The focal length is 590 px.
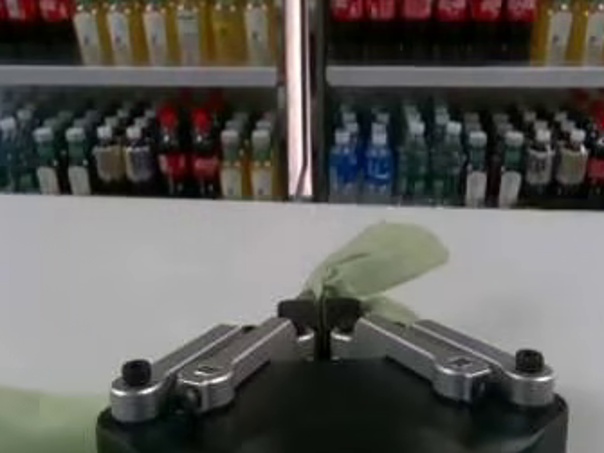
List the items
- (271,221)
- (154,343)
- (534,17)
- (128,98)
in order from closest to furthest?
(154,343) → (271,221) → (534,17) → (128,98)

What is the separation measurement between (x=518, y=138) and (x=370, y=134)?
1.071 ft

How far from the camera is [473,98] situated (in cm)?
145.4

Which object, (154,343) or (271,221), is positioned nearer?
(154,343)

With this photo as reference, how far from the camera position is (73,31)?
1.278 m

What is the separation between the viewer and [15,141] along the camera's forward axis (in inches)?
53.96

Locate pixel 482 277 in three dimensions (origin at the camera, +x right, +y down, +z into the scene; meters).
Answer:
(0.124, 0.034, 0.399)

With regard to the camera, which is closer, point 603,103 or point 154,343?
point 154,343

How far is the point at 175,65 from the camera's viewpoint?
4.191 ft

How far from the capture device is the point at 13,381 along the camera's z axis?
12.88 inches

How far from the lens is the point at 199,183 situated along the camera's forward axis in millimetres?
1383

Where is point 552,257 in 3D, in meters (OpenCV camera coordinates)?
(0.182, 0.022, 0.419)

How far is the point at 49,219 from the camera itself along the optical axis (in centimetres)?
49.3

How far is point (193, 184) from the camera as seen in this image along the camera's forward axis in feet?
4.597

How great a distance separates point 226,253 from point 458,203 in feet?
3.230

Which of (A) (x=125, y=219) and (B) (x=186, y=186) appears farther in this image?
(B) (x=186, y=186)

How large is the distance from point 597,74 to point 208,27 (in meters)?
0.811

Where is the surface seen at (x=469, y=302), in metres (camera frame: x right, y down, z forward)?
(0.108, 0.048, 0.374)

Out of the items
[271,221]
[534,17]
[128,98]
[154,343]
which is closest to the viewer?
[154,343]

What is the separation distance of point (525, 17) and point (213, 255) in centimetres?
99.4

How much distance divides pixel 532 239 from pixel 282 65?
86.4 centimetres

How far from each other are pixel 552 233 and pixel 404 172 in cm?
87.9

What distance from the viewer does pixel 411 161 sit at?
51.16 inches
